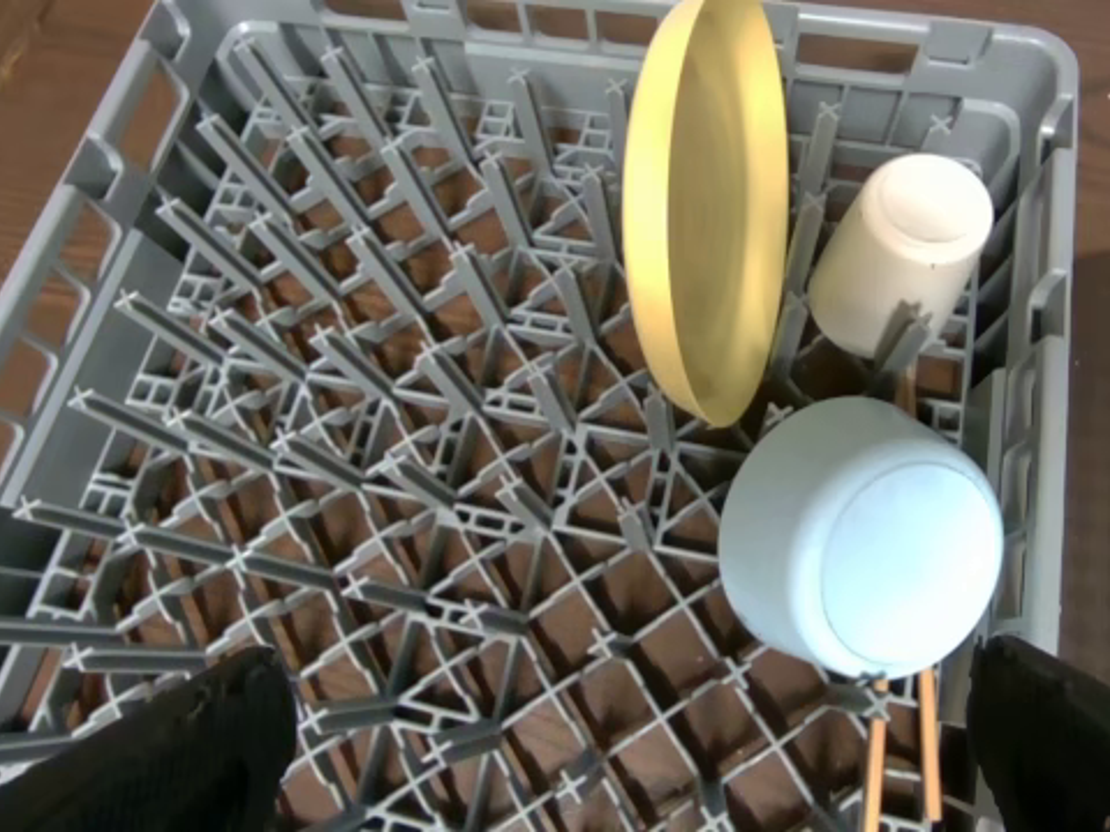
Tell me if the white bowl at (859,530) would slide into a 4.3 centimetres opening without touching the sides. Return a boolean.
false
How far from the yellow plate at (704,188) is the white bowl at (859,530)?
0.176 metres
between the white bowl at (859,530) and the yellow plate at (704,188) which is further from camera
the yellow plate
